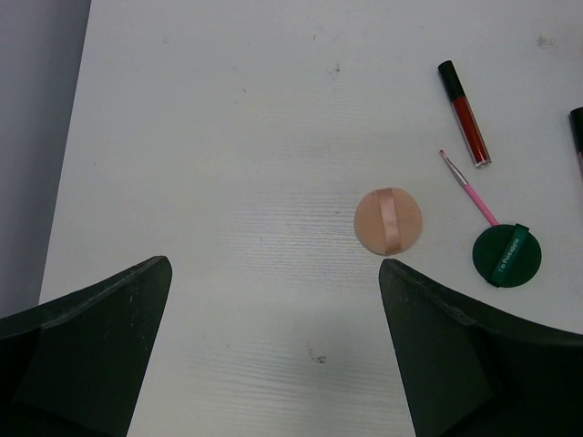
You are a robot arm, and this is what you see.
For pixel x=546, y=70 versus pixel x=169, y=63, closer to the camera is pixel x=546, y=70.
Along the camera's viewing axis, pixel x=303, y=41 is 36 centimeters out.
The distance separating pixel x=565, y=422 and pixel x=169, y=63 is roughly 42 centimeters.
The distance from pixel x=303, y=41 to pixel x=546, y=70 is 23 centimeters.
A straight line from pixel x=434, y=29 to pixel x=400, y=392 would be 34 centimeters long.
